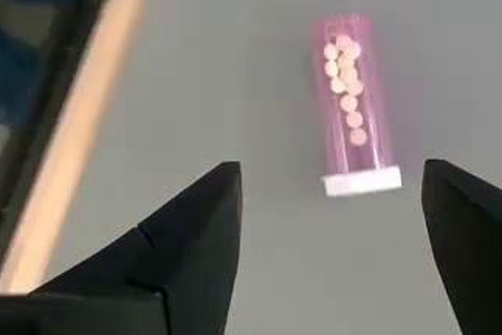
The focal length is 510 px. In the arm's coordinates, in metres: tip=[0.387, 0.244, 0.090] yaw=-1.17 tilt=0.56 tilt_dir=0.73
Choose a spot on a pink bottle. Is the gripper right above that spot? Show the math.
Pink bottle: at (363, 169)
Spot straight below the gripper: (367, 189)
Error right in the image ~ -0.002 m
Error up in the image ~ 0.007 m
Image right, in the arm's axes = (cos(yaw), sin(yaw)) = (cos(-1.17), sin(-1.17)) = (0.390, -0.921)
Image up, in the arm's axes = (-sin(yaw), cos(yaw)) = (0.921, 0.390)
Move = error right * image right + error up * image up = -0.002 * (0.390, -0.921) + 0.007 * (0.921, 0.390) = (0.006, 0.005) m
New position = tip + move = (0.387, 0.244) + (0.006, 0.005) = (0.393, 0.249) m
Distance to move = sqrt(0.006**2 + 0.005**2) = 0.008 m
Lined up (within 0.02 m)? 0.008 < 0.02, so yes
